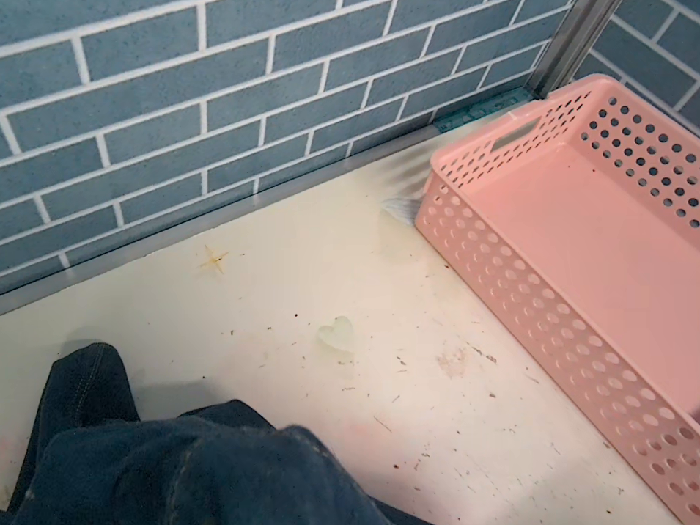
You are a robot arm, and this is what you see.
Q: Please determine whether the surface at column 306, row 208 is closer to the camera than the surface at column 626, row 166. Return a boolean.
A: true
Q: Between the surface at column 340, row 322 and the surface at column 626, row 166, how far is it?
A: 37.4 cm
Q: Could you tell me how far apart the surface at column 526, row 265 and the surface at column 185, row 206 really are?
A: 31.8 cm
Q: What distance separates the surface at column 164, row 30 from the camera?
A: 32.6 cm
